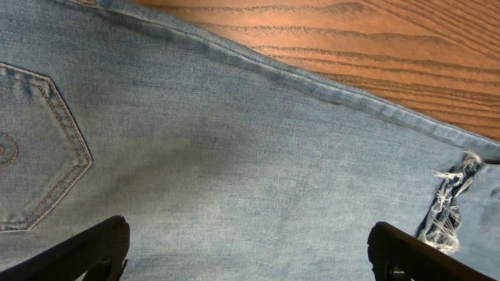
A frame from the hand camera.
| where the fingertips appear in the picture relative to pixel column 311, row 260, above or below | above |
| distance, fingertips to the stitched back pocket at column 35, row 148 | 17.3 cm |
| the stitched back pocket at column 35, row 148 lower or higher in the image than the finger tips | higher |
